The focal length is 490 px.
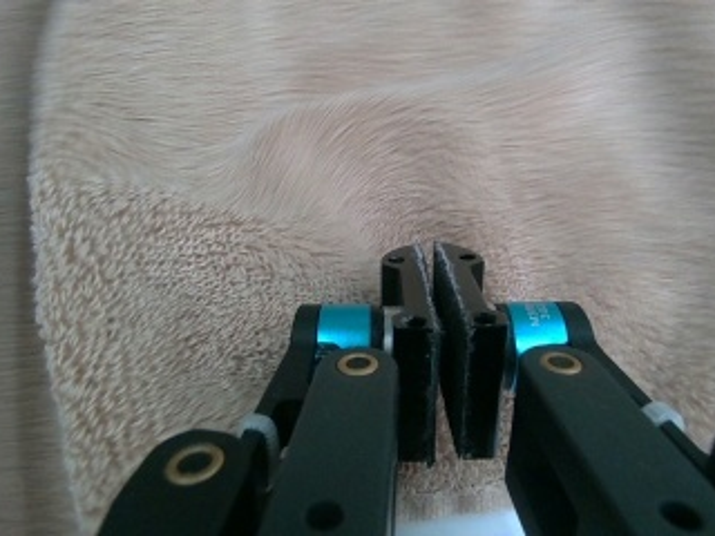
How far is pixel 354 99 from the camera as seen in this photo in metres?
0.146

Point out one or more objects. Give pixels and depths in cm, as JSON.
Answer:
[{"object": "towel", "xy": [240, 224], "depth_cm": 13.5}]

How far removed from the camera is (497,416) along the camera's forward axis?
0.084 meters

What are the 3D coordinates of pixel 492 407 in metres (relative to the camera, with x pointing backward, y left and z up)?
(-0.083, -0.023, -0.024)

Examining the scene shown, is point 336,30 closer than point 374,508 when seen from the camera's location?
No

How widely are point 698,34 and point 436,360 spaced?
0.145 meters

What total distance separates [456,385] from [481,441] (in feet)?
0.035

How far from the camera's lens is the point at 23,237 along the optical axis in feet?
0.455

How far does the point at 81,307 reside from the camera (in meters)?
0.127

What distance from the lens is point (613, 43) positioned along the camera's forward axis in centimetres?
14.9

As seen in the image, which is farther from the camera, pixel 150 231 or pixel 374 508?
pixel 150 231

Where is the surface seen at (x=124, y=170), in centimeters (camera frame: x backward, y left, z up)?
(-14.2, 6.7, 2.8)

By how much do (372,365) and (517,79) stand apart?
4.55 inches

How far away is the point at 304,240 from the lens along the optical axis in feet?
0.445

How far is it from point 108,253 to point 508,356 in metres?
0.107

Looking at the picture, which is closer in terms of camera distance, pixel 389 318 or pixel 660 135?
pixel 389 318

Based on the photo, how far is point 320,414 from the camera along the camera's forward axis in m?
0.062

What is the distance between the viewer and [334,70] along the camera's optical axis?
0.152m
